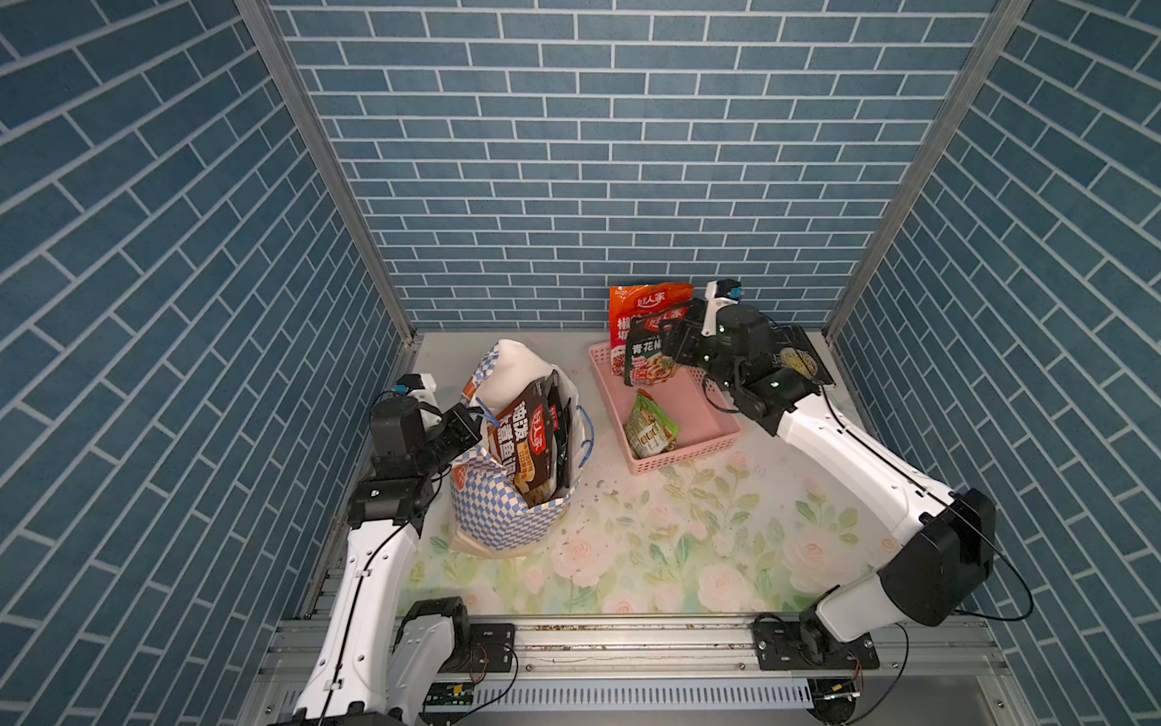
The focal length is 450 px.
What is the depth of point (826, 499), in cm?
93.2
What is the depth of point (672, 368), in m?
1.091
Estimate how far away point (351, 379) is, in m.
0.998
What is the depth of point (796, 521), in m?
0.902
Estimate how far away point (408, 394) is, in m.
0.670
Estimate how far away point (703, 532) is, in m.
0.886
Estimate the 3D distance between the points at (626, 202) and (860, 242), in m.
0.576
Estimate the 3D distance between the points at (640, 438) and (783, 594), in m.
0.391
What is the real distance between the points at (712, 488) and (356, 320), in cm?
88.4
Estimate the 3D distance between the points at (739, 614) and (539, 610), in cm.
36.0
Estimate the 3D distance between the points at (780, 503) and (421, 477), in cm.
71.1
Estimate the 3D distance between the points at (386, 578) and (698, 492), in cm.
64.0
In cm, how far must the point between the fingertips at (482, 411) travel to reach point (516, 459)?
12.6
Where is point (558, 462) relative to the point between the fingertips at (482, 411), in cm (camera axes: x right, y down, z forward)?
13.3, 8.6, -1.2
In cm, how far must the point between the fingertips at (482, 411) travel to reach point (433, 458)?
16.1
